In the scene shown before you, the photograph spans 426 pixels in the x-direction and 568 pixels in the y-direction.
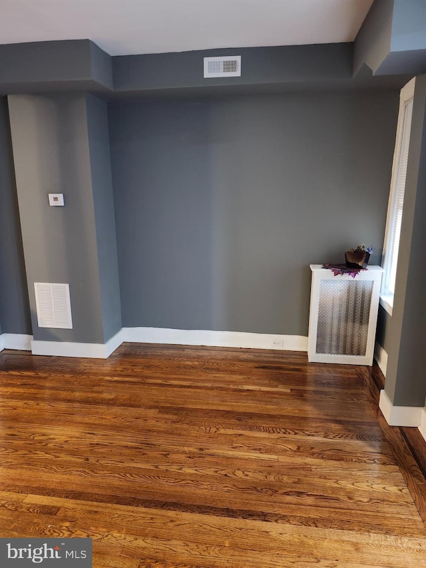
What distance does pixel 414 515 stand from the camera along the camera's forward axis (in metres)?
1.91

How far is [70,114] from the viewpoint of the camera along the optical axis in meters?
3.25

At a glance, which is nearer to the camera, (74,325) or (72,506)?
(72,506)

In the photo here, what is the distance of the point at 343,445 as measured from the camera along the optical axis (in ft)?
7.95

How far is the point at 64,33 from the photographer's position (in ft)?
8.96

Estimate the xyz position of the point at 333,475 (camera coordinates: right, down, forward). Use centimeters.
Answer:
(67, 106, 218)

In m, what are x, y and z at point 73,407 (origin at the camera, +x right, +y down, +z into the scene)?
(-1.03, 0.91, 2.89)

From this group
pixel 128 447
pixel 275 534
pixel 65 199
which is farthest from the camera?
pixel 65 199

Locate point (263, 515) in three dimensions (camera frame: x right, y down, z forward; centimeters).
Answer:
(25, 113, 192)

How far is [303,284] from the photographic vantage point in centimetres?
370

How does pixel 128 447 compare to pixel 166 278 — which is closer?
pixel 128 447

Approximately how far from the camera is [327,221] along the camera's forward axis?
3555mm

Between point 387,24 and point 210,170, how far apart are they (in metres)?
1.85

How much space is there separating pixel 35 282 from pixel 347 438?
2.93m

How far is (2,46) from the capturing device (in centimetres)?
292

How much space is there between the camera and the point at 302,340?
3.81 meters

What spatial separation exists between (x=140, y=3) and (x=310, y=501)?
115 inches

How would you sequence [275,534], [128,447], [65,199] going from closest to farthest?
[275,534]
[128,447]
[65,199]

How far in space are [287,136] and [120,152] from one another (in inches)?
60.8

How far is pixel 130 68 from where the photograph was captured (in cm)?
313

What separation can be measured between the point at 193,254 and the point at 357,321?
5.30 feet

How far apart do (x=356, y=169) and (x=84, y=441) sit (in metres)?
3.02

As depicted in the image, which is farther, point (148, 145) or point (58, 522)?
point (148, 145)
